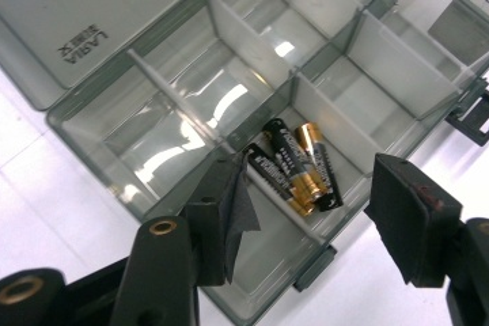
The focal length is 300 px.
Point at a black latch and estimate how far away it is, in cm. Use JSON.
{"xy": [480, 122], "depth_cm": 15.4}
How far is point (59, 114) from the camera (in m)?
0.13
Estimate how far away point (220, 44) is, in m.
0.18
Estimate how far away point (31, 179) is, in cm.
16.6
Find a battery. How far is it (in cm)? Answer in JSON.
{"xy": [309, 133], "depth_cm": 16.3}
